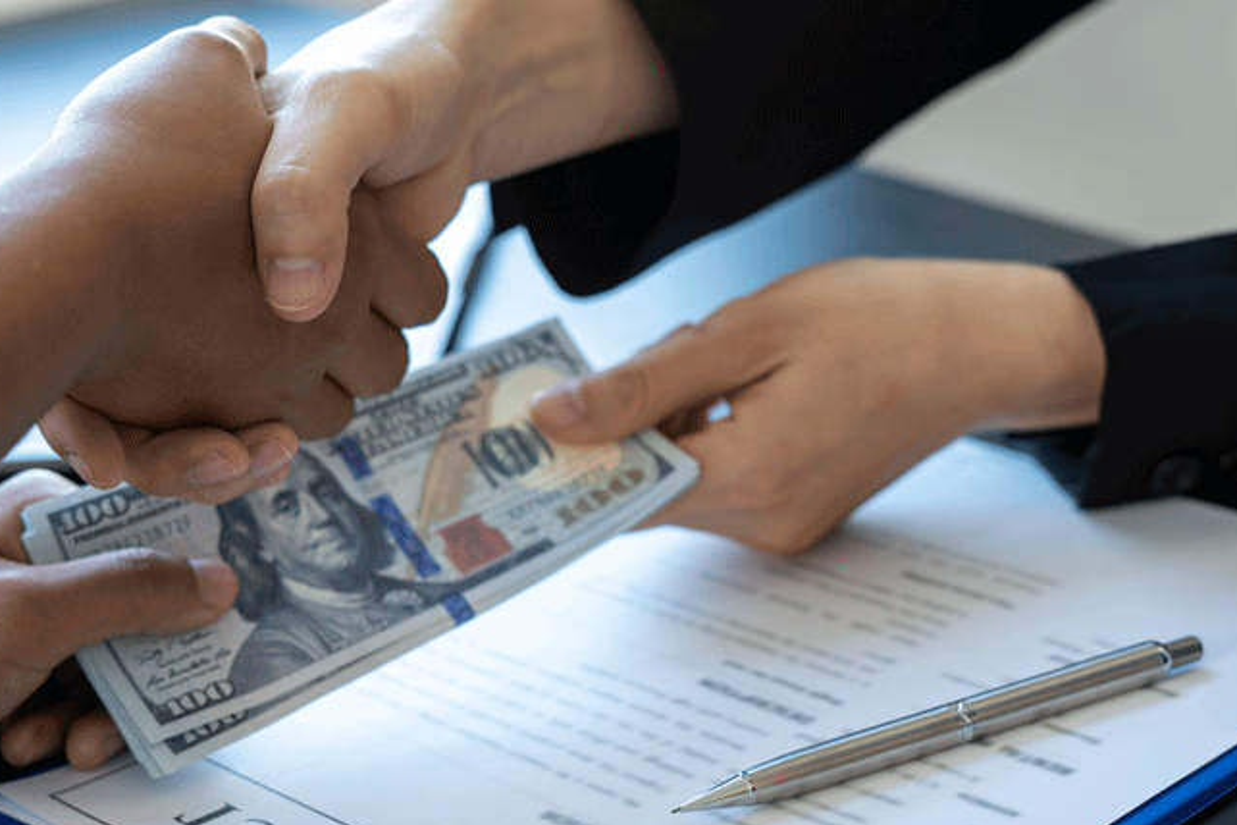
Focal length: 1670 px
Which object has the greater depth, pixel (432, 816) or the hundred dollar bill @ (363, 542)? Answer: Farther: the hundred dollar bill @ (363, 542)
How much distance separates the camera from the silver pen? Answer: It's about 36.7 cm away.
Let me know whether pixel (517, 122) is farther from the camera than 92 cm. Answer: no
